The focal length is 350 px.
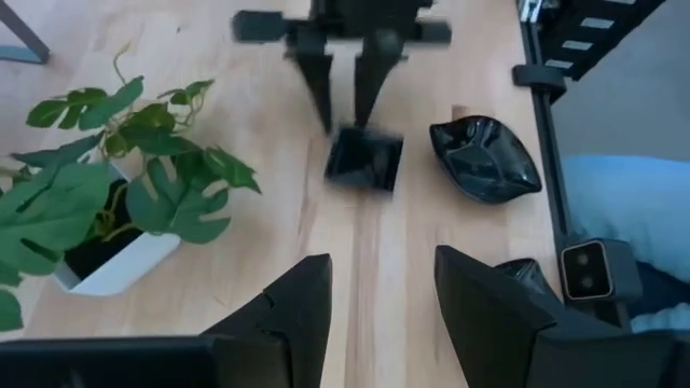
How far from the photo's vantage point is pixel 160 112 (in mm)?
266

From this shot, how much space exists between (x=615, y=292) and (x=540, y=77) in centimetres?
24.4

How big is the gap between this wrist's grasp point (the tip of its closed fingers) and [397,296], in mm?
187

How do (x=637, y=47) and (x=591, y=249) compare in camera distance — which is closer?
(x=591, y=249)

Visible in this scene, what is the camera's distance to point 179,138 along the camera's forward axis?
23.4 centimetres

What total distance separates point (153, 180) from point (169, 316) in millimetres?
123

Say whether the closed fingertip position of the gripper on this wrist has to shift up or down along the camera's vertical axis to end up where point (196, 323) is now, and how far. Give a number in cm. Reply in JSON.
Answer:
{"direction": "down", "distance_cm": 7.6}

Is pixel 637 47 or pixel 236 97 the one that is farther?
pixel 637 47

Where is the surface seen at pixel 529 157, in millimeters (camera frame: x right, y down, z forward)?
(168, -37, 320)

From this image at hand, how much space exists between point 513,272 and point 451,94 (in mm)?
196

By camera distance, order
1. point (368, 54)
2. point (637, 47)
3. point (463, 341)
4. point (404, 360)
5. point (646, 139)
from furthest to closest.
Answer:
point (637, 47) → point (646, 139) → point (368, 54) → point (404, 360) → point (463, 341)

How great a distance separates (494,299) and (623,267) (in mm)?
258

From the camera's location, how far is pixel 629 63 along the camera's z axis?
1.620 metres

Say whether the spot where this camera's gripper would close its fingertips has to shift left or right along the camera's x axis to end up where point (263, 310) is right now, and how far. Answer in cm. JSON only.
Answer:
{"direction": "left", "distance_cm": 2.6}

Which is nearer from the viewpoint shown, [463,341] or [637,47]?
[463,341]

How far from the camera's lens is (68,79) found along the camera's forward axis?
13.10 inches

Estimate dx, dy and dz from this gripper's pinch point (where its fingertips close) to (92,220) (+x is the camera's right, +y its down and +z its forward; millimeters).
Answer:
(-131, -8, 53)

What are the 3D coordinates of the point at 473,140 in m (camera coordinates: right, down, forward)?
(0.116, -0.052, 0.320)

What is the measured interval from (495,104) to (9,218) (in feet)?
1.293

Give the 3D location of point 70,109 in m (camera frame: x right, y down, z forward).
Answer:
(-0.206, -0.066, 0.257)

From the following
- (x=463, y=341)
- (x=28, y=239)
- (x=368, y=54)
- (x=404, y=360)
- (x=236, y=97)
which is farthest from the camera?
(x=236, y=97)

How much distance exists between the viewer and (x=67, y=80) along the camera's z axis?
0.332m

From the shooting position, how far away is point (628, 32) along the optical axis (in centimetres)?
53.5

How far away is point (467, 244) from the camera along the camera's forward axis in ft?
1.009

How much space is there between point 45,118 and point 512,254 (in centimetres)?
38.1

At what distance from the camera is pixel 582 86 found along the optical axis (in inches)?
60.43

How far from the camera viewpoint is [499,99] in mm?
375
